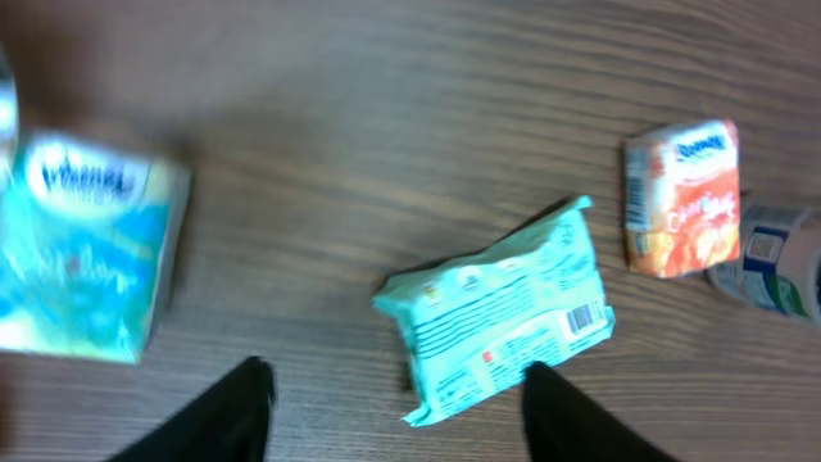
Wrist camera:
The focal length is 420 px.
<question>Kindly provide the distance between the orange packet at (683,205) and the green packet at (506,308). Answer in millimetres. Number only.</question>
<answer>106</answer>
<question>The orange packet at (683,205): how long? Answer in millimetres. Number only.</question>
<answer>77</answer>
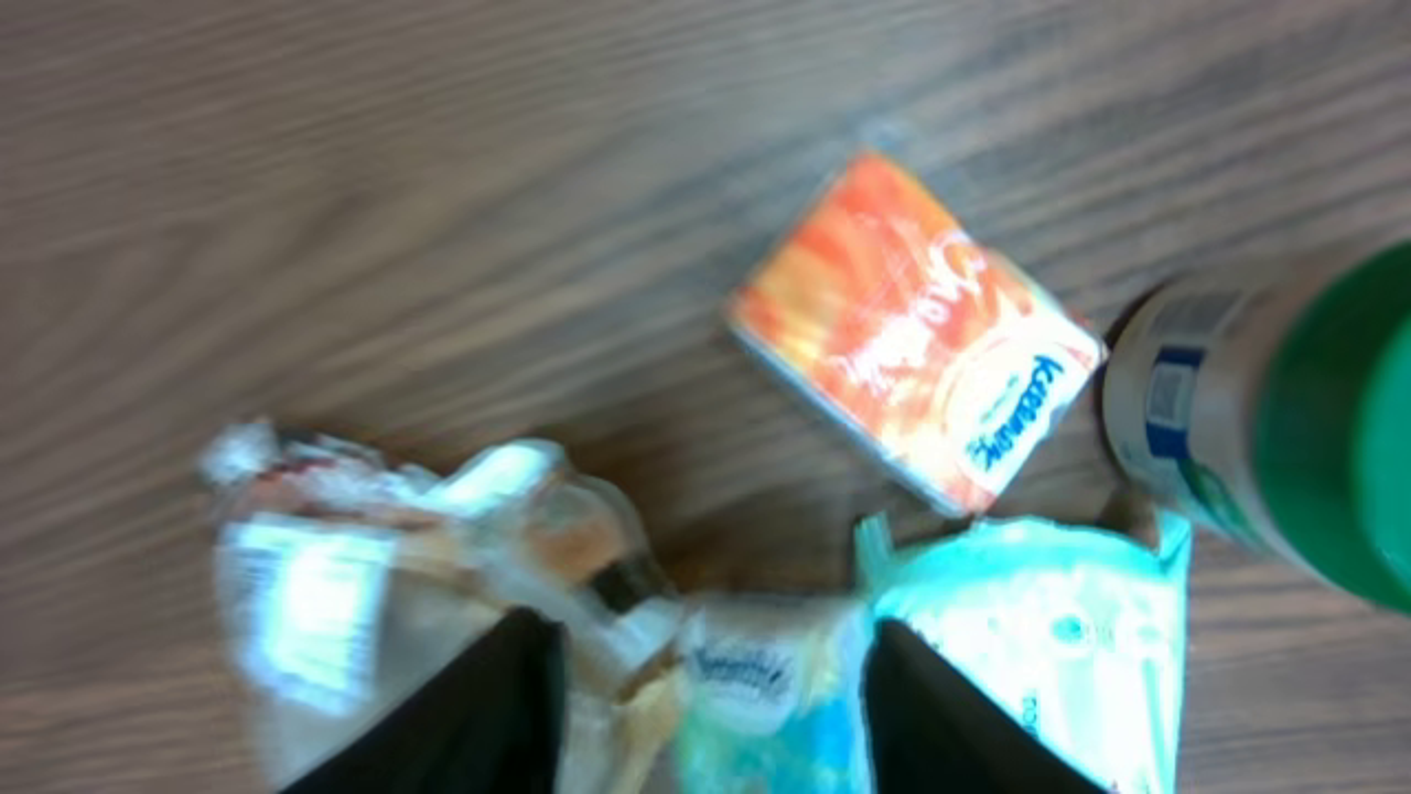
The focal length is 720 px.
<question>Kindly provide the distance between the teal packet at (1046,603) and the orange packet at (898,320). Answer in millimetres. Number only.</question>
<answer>77</answer>
